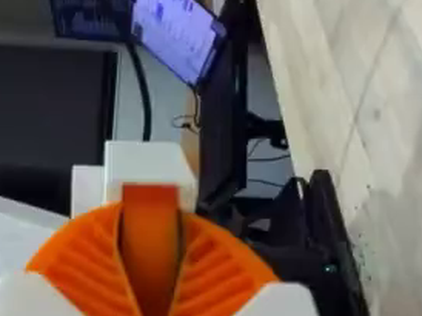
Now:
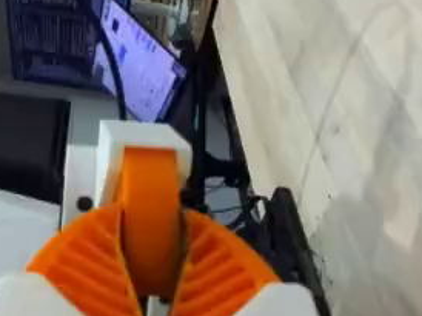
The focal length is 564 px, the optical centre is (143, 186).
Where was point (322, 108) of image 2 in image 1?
[362, 87]
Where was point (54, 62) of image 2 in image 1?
[95, 18]
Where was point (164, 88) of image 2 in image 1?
[204, 47]
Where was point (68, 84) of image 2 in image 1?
[111, 39]
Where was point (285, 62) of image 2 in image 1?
[325, 30]
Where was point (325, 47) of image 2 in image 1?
[366, 18]
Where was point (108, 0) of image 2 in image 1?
out of view
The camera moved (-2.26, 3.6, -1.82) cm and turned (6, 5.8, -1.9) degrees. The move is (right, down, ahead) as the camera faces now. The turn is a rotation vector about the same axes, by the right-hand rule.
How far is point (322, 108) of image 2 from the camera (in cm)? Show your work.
In image 1: (362, 87)
Lens distortion: small
Without the rotation = (362, 87) rotated by (-6, -5.8, 1.9) degrees = (298, 155)
Parallax in y = 155 - 108 = 47 px
Pixels from centre = 155 - 186 = -31 px
Depth = (focal length × move down - pixels from centre × move ahead) / parallax = (564 × 3.6 - (-31) × (-1.82)) / 47 = (2030.4 - 56.42) / 47 = 1973.98 / 47 = 42.0 cm
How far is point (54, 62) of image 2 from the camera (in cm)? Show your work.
In image 1: (95, 18)
Lens distortion: small
Without the rotation = (95, 18) rotated by (-6, -5.8, 1.9) degrees = (43, 76)
Parallax in y = 76 - 62 = 14 px
Pixels from centre = 76 - 186 = -110 px
Depth = (focal length × move down - pixels from centre × move ahead) / parallax = (564 × 3.6 - (-110) × (-1.82)) / 14 = (2030.4 - 200.2) / 14 = 1830.2 / 14 = 130.7 cm
